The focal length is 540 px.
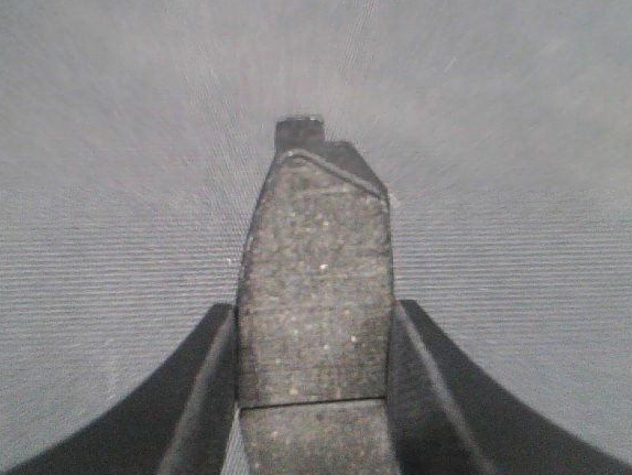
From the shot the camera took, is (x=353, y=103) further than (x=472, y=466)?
Yes

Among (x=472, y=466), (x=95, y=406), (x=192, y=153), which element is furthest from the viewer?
(x=192, y=153)

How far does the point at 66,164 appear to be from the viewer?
0.241 metres

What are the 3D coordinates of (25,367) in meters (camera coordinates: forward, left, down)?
(0.226, 0.118, 0.053)

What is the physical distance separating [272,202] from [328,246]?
15 mm

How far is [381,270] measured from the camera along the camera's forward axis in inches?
4.53

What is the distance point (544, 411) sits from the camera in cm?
23.3

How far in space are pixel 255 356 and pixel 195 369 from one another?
0.077 ft

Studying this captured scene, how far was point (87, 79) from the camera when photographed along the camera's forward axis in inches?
9.80

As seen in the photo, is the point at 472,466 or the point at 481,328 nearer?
the point at 472,466

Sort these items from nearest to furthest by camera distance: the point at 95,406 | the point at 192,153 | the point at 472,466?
1. the point at 472,466
2. the point at 95,406
3. the point at 192,153

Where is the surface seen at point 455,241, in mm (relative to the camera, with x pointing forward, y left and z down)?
(243, -62, 2)

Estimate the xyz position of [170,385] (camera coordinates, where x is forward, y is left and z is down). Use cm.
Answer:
(8.7, 2.3, 2.3)

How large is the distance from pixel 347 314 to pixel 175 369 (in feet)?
0.124

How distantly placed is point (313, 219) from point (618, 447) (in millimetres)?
195

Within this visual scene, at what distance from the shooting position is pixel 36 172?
0.240m

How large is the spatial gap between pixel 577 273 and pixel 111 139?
21.7 cm

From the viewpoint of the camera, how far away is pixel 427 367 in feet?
0.297

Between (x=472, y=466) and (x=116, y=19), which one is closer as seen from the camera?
(x=472, y=466)

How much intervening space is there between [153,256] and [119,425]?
6.54 inches

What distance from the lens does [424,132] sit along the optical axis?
25.2 centimetres

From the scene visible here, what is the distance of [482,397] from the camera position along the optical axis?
8.2 centimetres

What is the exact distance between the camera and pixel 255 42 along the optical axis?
0.257 m
